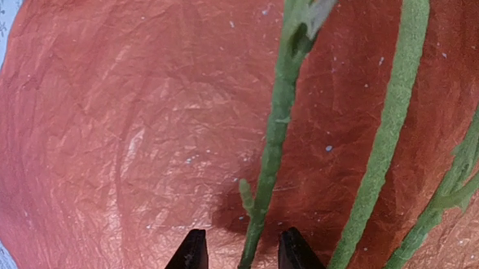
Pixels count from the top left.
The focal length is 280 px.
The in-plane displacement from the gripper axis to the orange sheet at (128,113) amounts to 49 mm left and 33 mm up.
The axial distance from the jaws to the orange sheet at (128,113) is 38 mm.
